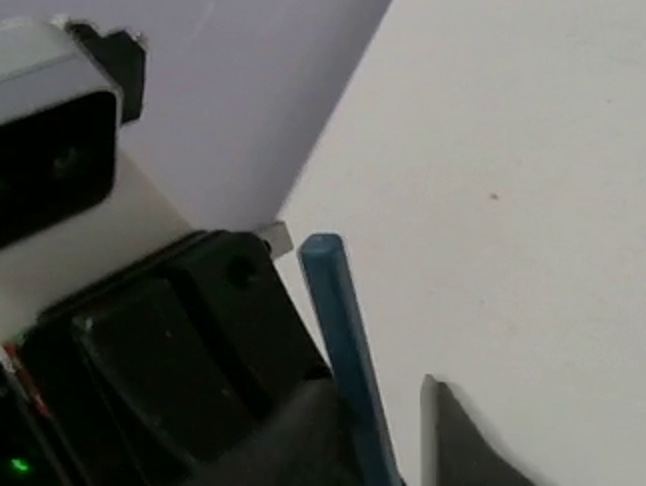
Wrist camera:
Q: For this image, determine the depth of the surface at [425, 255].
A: 58.9 centimeters.
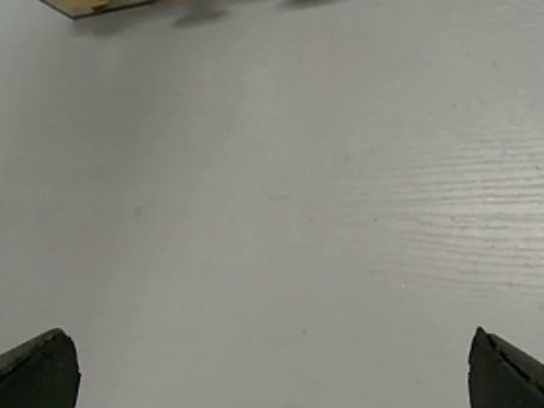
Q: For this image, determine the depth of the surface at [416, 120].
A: 39.3 centimeters.
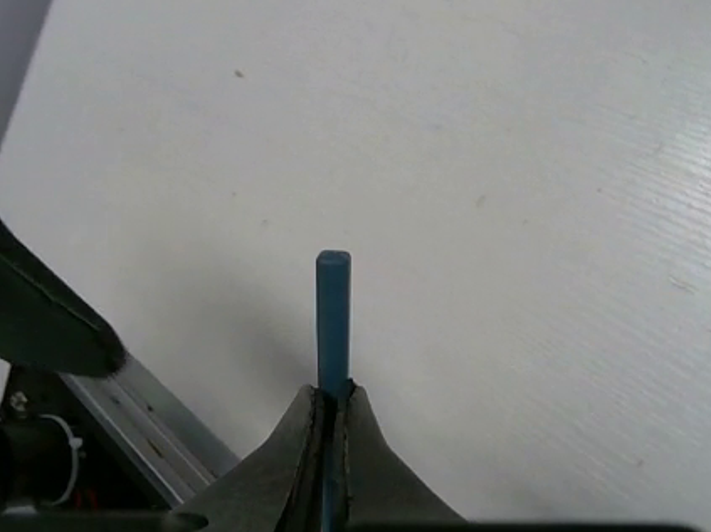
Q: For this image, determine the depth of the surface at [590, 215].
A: 30.3 centimeters.
